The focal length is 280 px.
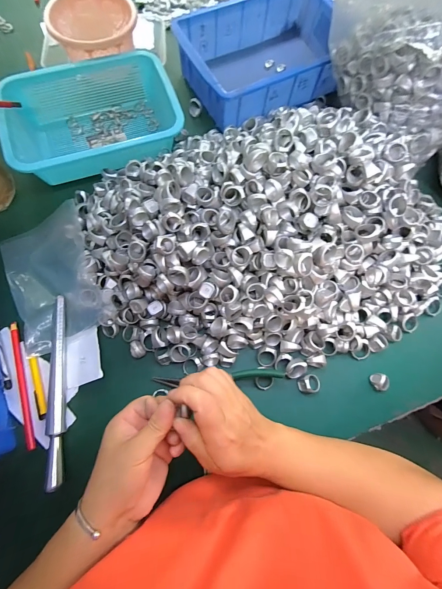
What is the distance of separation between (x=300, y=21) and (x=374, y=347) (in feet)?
2.177

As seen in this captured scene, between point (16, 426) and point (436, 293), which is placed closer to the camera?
point (16, 426)

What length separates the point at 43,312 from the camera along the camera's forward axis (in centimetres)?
40.2

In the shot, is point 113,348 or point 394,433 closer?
point 113,348

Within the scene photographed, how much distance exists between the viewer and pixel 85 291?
39.7 centimetres

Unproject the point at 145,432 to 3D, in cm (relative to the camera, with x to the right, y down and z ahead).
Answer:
(-6.7, 12.3, 24.7)

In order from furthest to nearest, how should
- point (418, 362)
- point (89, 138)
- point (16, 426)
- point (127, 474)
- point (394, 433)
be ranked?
point (394, 433)
point (89, 138)
point (418, 362)
point (16, 426)
point (127, 474)

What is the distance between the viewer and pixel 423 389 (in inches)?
15.50

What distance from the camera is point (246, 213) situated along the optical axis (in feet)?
1.163

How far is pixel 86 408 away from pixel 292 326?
30.3 centimetres

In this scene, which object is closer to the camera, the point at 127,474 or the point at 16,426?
the point at 127,474

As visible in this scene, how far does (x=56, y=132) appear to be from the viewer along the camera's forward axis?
0.501m

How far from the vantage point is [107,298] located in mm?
393

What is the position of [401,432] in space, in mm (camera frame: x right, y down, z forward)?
(683, 524, 1070)

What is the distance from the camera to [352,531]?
0.219 meters

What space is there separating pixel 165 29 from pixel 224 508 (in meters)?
0.753

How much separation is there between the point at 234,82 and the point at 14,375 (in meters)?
0.648

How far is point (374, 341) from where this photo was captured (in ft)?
1.284

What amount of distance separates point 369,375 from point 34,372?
46.0 cm

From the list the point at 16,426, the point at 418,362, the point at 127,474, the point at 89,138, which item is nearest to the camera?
the point at 127,474

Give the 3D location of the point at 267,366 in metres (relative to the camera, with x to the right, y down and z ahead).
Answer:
(0.064, 0.101, 0.392)

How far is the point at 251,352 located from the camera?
0.400 metres

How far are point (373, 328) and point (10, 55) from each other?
0.842 meters
